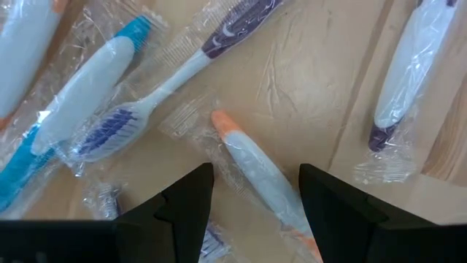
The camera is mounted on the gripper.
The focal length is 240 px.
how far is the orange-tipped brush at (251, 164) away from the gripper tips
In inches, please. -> 0.5 inches
